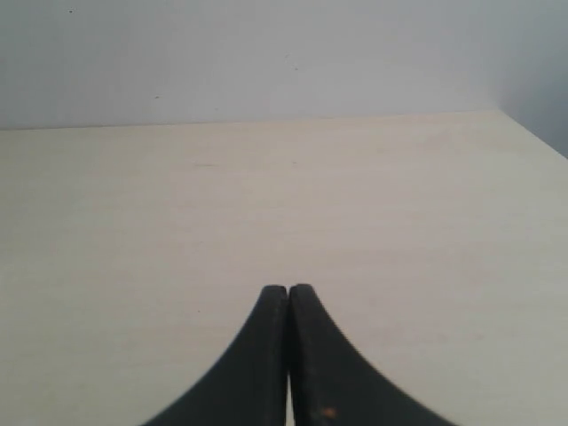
Point [452, 254] sits 417 mm from the camera.
In this photo, of point [334, 104] and point [311, 235], the one closer to the camera is point [311, 235].
Along the camera's viewing axis, point [153, 16] is 594 mm out.
